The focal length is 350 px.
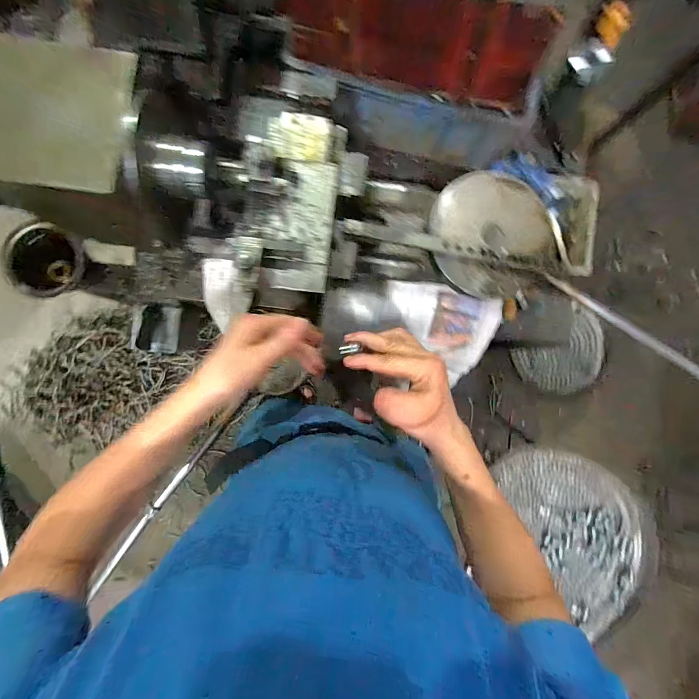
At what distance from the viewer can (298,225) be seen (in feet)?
1.542

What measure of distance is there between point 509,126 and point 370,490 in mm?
626

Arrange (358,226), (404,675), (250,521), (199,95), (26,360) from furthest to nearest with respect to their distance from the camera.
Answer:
(26,360) → (199,95) → (358,226) → (250,521) → (404,675)

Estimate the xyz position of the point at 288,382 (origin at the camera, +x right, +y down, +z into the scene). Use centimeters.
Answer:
(-8.5, 4.5, 48.9)

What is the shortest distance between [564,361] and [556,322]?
0.516 feet

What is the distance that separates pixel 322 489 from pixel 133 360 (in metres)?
1.171

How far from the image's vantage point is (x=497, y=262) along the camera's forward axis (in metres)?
0.522

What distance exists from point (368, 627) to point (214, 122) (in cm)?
75.7

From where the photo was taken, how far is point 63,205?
59.4 centimetres

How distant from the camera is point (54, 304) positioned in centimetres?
121.4

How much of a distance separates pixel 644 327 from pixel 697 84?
92.7 centimetres

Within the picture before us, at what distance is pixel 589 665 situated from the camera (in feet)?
0.896

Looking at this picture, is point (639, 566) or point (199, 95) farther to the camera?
point (639, 566)

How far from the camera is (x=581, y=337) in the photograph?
1.370m

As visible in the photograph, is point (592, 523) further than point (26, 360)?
No

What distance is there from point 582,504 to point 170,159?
36.37 inches

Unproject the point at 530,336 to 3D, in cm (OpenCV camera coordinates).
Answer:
(70.8, -5.3, 137.5)

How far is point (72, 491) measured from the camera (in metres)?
0.302

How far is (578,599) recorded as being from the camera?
2.304 ft

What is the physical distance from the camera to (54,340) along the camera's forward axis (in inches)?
50.37

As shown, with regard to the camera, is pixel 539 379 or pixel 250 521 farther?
pixel 539 379

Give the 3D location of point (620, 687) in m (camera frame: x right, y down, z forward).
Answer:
(0.209, 0.262, 0.273)

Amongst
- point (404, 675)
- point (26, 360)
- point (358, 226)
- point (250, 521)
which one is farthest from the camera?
point (26, 360)
